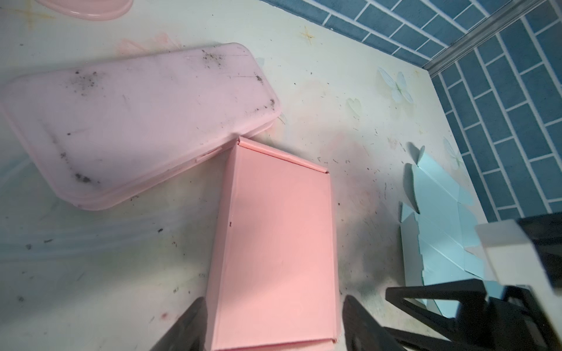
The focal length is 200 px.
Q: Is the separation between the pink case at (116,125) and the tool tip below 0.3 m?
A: yes
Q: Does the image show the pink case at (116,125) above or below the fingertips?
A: above
